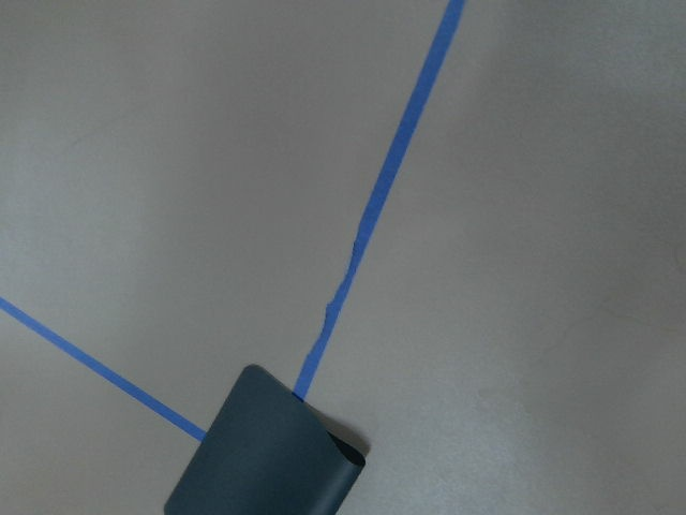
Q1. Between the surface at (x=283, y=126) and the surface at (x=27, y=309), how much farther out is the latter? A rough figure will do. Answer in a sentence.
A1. The surface at (x=27, y=309) sits deeper in the scene than the surface at (x=283, y=126), by 11 centimetres.

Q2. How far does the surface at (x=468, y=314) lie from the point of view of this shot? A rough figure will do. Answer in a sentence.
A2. The z-distance from the camera to the surface at (x=468, y=314) is 29 centimetres.

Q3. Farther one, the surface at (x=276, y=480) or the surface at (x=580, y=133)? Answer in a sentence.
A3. In this photo, of the surface at (x=276, y=480) and the surface at (x=580, y=133), the more distant one is the surface at (x=276, y=480).

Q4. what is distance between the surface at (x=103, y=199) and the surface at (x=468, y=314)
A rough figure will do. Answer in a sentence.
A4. From the surface at (x=103, y=199) to the surface at (x=468, y=314) it is 29 centimetres.

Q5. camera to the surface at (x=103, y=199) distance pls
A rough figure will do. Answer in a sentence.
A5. The image puts the surface at (x=103, y=199) at a depth of 38 centimetres.

